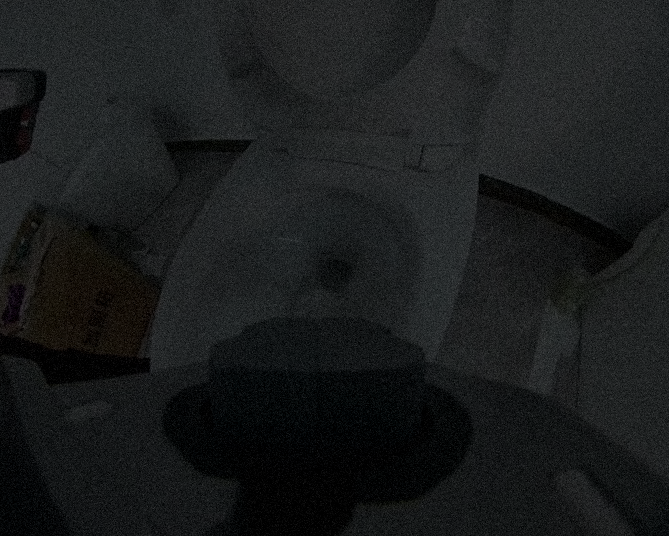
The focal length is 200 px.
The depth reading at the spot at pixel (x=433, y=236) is 0.222m.
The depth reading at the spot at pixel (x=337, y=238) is 0.443m.
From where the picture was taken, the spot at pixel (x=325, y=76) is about 0.227m away.
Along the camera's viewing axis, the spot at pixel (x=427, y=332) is 0.188m out.
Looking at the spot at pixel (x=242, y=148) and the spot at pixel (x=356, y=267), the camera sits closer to the spot at pixel (x=356, y=267).
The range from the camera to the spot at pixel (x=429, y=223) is 0.227m.
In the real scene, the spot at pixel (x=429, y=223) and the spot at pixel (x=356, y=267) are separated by 0.239m, point to point.
